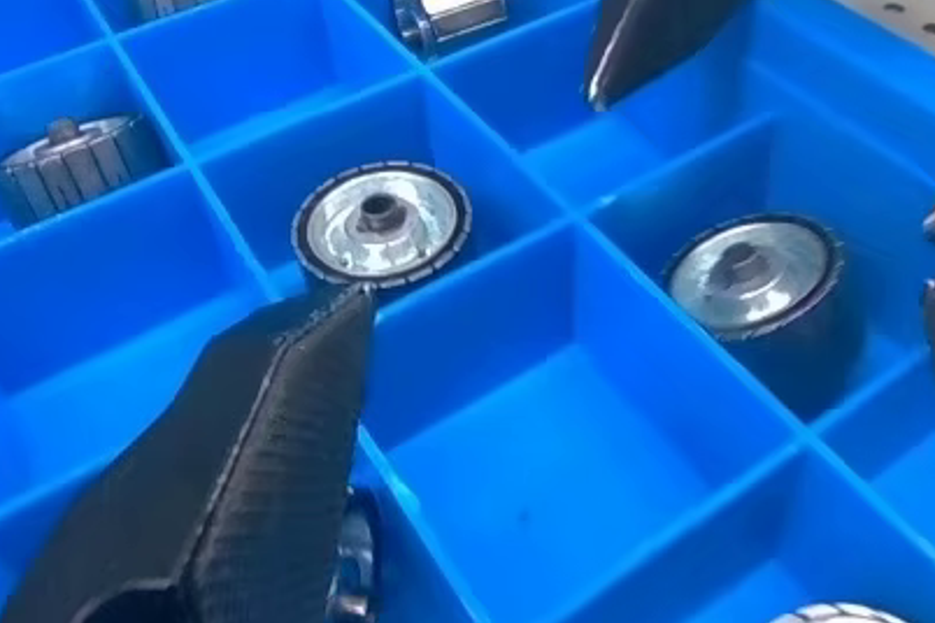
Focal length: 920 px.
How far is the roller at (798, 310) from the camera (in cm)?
17.7
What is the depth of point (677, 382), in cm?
16.2
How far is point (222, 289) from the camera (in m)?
0.20
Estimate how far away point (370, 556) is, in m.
0.14
